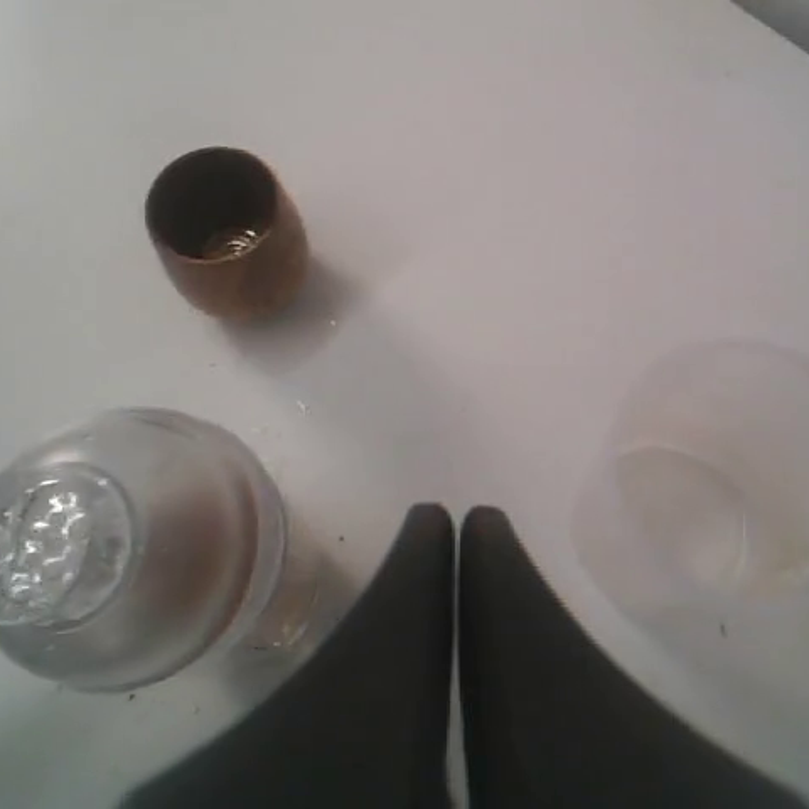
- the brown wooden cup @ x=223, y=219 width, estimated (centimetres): 6.7
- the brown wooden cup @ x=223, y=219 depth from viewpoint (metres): 0.413
